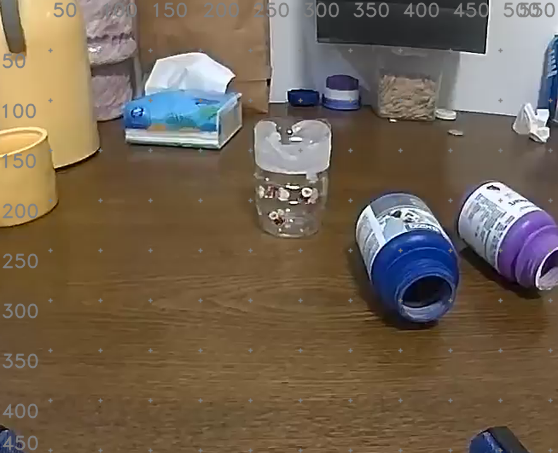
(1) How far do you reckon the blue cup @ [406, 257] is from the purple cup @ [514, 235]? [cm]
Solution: 10.7
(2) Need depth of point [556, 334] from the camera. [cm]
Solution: 34.8
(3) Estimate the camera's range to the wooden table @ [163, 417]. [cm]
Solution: 28.3
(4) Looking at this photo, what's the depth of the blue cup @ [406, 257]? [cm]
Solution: 33.8
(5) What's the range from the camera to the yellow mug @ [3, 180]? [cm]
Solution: 46.6
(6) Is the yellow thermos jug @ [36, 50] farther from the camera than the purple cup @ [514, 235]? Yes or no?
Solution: yes
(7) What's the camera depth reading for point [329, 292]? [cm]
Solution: 39.2
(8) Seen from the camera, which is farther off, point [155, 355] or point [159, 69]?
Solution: point [159, 69]
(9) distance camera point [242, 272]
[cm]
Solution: 41.5
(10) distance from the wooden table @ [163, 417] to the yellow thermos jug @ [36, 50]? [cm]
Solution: 46.5
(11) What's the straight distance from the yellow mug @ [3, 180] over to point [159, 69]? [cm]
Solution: 31.7
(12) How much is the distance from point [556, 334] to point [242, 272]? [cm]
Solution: 25.0
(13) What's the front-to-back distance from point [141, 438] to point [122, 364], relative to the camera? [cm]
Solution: 5.4
